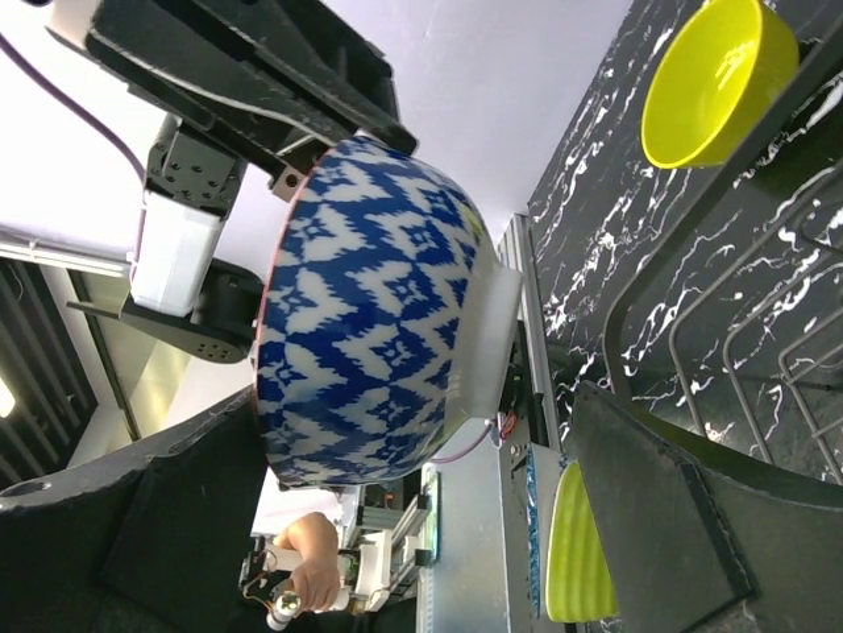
To grasp the yellow bowl at (733, 58), the jaws have to slide right.
Moving straight along its axis, the tool tip reaches the level of the yellow bowl at (733, 58) after 297mm.
Compared with the fingertips, the blue-and-white patterned bowl at (390, 300) sits off to the side by 7mm to the left.
